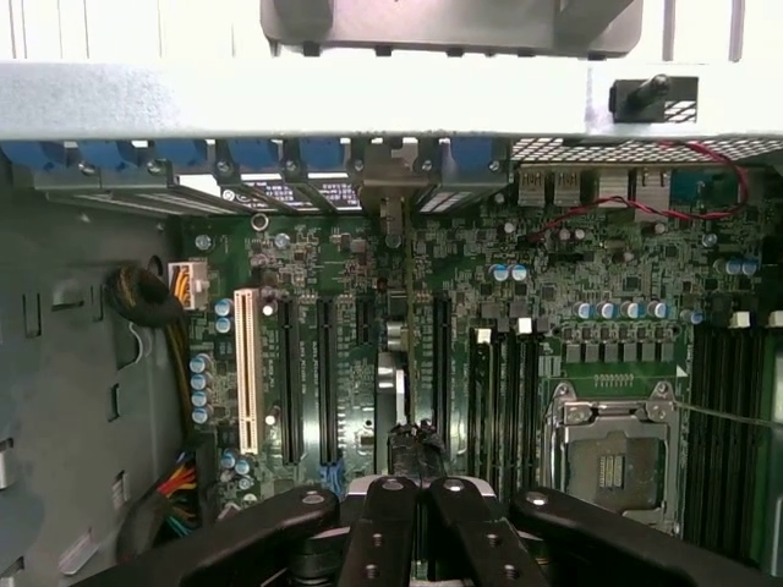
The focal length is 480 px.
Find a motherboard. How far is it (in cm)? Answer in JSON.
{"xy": [560, 351], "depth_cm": 26.1}
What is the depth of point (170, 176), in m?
0.14
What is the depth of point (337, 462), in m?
0.26
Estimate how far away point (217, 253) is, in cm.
25.2
